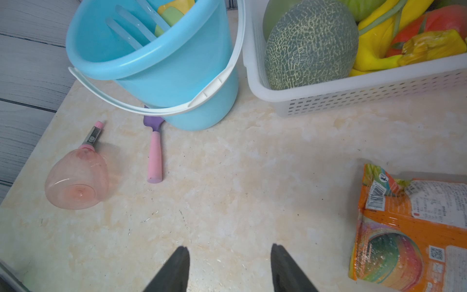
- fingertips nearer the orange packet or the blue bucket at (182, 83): the blue bucket
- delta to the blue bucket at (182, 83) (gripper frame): left 2.3 inches, then up 2.8 inches, then forward 5.8 inches
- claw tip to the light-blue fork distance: 12.8 inches
